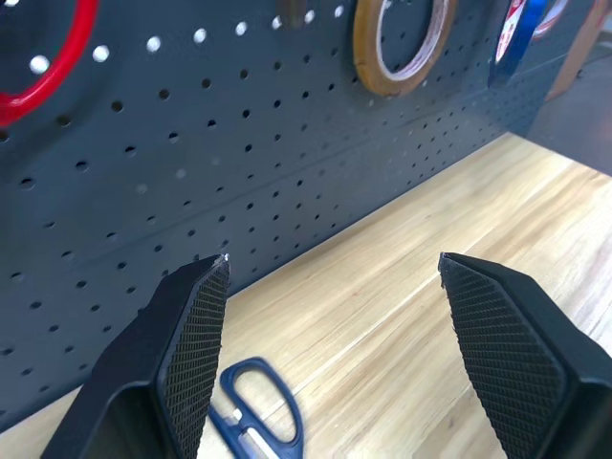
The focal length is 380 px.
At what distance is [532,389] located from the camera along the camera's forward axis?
0.218 ft

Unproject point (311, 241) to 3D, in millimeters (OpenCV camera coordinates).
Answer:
(5, 10, 365)

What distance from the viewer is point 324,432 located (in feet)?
0.82

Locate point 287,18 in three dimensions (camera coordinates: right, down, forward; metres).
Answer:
(-0.011, -0.119, 0.209)

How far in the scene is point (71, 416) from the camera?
5.5cm

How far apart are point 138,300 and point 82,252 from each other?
0.06 metres

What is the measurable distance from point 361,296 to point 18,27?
0.28 m

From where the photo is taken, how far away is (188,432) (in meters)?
0.07

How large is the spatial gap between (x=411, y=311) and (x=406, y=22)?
0.755 feet

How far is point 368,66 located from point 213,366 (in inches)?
9.10

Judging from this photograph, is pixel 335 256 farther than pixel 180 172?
Yes

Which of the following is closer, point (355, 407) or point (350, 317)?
point (355, 407)

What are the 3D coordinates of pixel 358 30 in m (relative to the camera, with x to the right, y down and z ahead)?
(0.033, -0.129, 0.241)

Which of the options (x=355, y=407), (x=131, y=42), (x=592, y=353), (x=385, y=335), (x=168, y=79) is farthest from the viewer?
(x=385, y=335)

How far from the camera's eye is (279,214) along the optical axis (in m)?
0.31

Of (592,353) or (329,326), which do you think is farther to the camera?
(329,326)

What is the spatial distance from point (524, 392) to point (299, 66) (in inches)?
8.56

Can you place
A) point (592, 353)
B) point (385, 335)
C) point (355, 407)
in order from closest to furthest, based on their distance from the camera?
1. point (592, 353)
2. point (355, 407)
3. point (385, 335)

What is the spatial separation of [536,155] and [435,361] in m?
0.38

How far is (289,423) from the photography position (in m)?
0.25

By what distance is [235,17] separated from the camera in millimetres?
189

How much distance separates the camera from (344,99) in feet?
0.93

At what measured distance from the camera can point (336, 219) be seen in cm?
37.3
